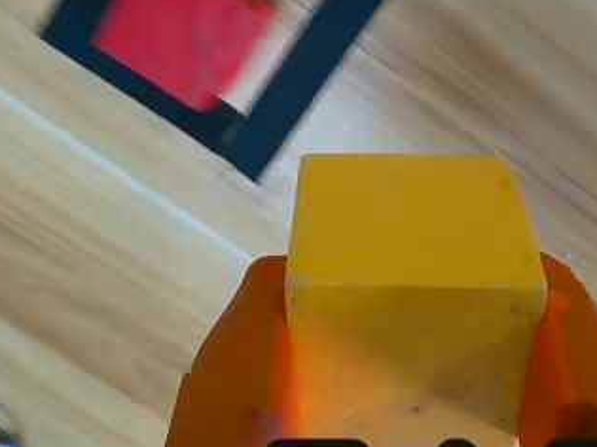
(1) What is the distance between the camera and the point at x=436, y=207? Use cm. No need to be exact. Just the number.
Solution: 13
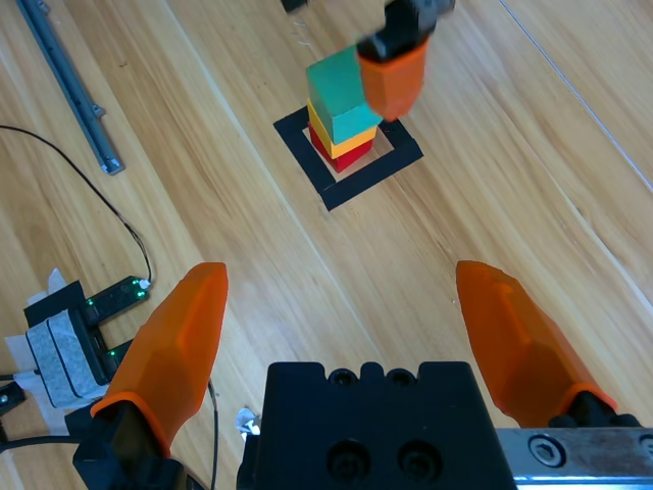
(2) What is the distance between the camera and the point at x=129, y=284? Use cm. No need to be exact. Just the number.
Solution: 35
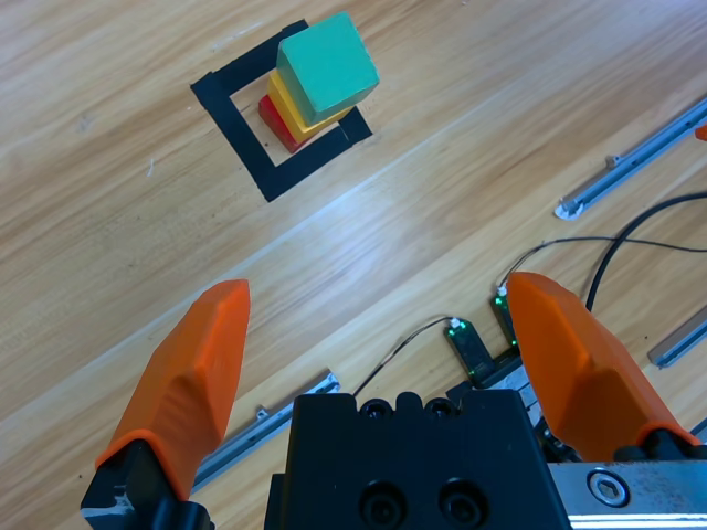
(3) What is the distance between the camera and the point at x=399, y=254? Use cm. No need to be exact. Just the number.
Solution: 37
